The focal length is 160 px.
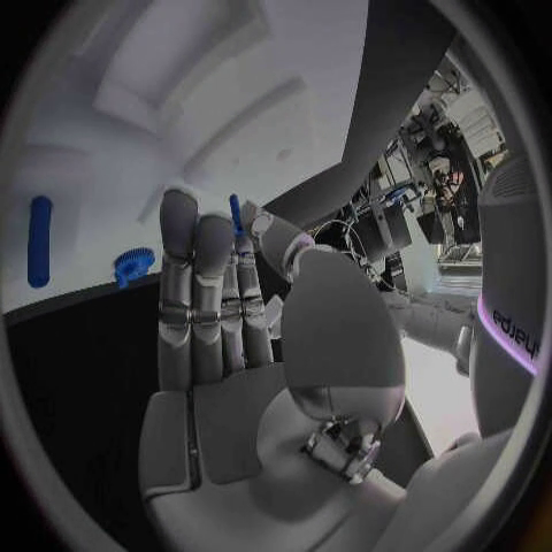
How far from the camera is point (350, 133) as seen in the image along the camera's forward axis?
0.150 meters

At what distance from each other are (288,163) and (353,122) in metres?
0.089

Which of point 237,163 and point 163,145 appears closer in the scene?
point 163,145

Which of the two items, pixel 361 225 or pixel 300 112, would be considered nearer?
pixel 300 112

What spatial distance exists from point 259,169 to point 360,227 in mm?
1285

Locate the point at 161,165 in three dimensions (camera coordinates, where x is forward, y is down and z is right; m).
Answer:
(0.086, -0.065, -0.081)

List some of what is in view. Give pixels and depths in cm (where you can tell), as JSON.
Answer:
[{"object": "small blue gear", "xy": [133, 265], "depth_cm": 16.5}, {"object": "blue peg", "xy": [40, 239]}, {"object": "thin blue pin", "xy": [235, 215]}]

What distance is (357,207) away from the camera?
1.064 m

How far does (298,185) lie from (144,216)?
0.753 feet

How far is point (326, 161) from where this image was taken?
0.194 meters

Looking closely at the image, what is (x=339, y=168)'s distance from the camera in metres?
0.237

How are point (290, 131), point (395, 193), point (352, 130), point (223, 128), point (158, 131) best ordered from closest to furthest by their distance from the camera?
point (158, 131)
point (223, 128)
point (290, 131)
point (352, 130)
point (395, 193)

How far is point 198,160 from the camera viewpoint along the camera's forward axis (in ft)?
0.338

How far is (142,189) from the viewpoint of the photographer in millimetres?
92

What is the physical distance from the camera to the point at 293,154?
152 mm

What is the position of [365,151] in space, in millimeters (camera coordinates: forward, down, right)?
(200, -167, 157)

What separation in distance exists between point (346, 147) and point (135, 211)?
26.5 centimetres

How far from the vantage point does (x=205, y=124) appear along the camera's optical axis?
0.078 m
